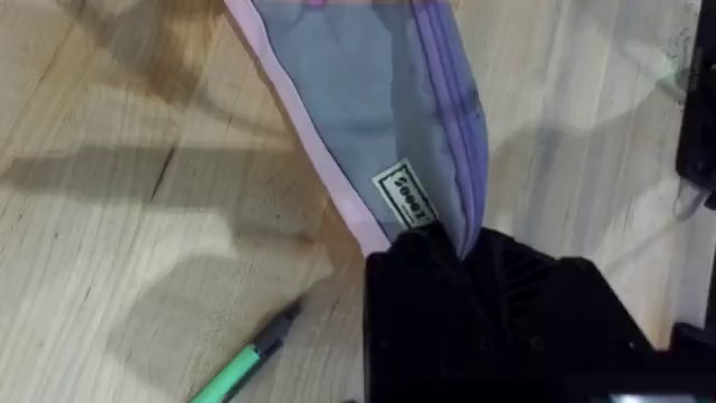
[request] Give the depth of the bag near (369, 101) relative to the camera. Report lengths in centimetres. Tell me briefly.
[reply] Estimated at 18.5 centimeters.
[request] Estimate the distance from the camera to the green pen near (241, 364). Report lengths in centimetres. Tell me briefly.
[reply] The green pen near (241, 364) sits about 21.6 centimeters away.
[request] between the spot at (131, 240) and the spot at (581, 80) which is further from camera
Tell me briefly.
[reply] The spot at (581, 80) is further.
